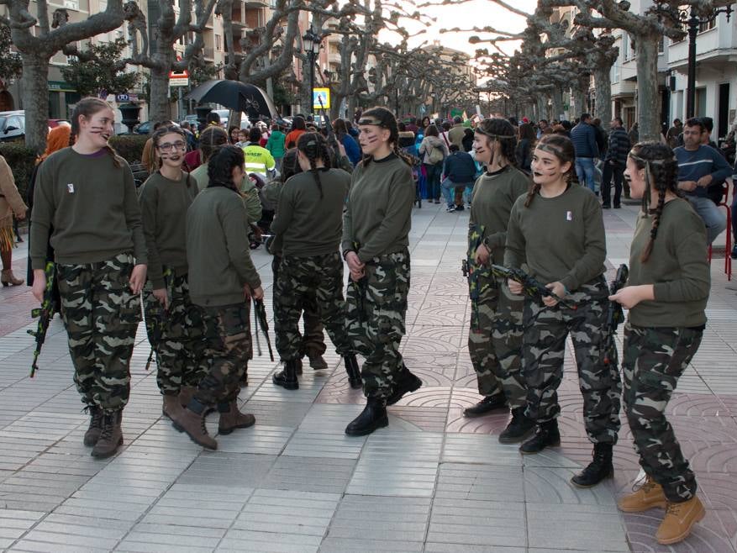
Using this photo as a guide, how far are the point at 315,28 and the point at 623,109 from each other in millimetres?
31222

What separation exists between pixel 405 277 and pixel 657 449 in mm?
1896

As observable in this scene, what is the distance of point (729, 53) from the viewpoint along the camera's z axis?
31.1 meters

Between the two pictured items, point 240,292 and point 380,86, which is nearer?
point 240,292

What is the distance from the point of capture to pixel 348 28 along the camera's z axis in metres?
38.7

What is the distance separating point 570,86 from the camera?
49.1 meters

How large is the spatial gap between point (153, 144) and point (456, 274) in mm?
5741

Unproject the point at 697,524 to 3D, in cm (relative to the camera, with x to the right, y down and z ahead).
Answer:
(147, 111, 408)

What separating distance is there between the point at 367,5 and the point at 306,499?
38.3 m

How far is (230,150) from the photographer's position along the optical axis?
17.2 ft

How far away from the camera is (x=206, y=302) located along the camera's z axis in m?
5.15

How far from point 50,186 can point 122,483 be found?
1.64 metres

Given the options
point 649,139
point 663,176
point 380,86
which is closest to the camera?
point 663,176

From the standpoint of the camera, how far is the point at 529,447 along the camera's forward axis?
16.2 feet

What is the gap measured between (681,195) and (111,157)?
9.82 ft

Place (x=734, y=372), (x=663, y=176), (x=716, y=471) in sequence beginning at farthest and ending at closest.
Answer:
(x=734, y=372) > (x=716, y=471) > (x=663, y=176)

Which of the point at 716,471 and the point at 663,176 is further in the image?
the point at 716,471

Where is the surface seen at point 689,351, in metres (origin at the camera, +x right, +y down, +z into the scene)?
(1.38, 0.32, 3.92)

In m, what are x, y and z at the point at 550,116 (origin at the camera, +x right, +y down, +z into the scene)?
(13.77, -12.14, 69.23)

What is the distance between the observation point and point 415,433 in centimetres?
536

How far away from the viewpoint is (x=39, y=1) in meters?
17.7

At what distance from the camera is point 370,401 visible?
541 cm
